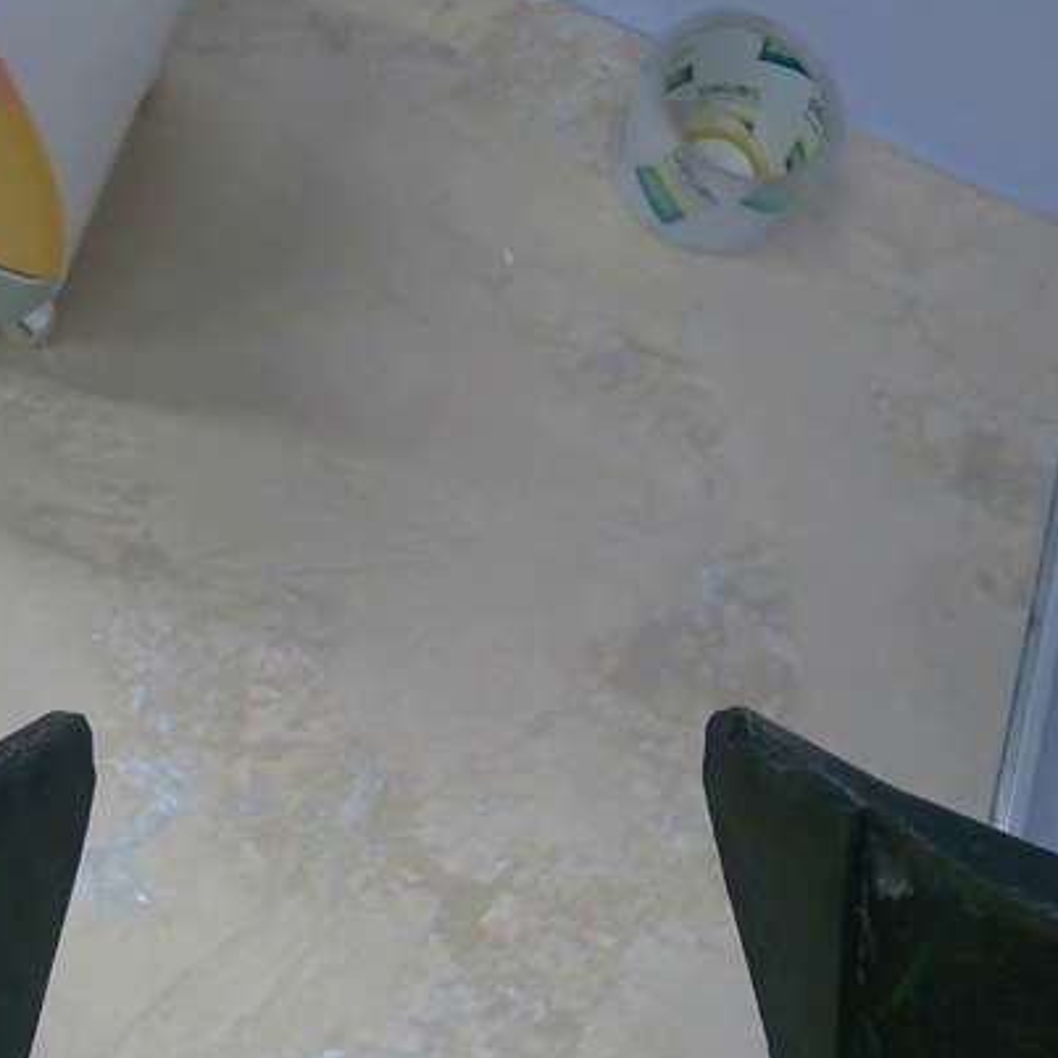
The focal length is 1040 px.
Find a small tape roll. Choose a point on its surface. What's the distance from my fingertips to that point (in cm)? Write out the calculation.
Where the fingertips would meet: pixel (396, 729), depth ≈ 15.0 cm
Small tape roll: pixel (730, 132), depth ≈ 48.9 cm
Forward = object depth - fingertip depth = 48.9 - 15.0 = 33.9 cm
Right of the fingertips ≈ 15.6 cm
Down from the fingertips ≈ -24.8 cm
Straight-line distance = sqrt(forward^2 + right^2 + down^2) = sqrt(33.9^2 + 15.6^2 + (-24.8)^2) = 44.8 cm
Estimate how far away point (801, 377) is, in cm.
48.7
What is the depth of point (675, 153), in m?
0.455
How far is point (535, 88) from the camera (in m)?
0.495
